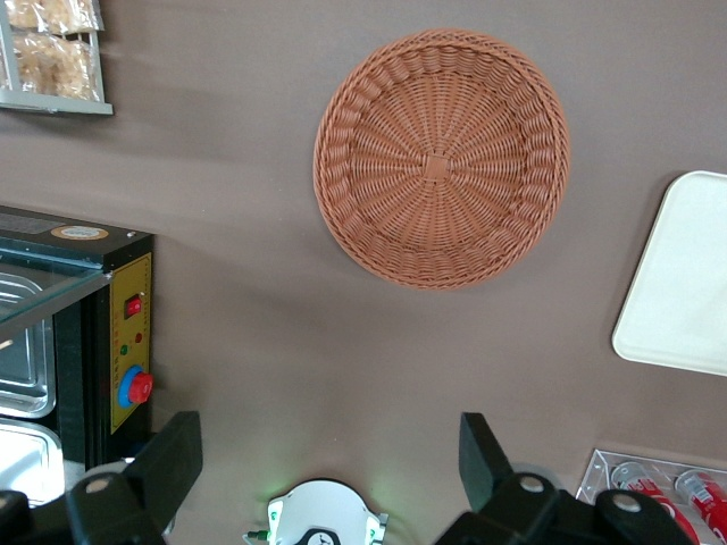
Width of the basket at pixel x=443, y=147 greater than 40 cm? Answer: no
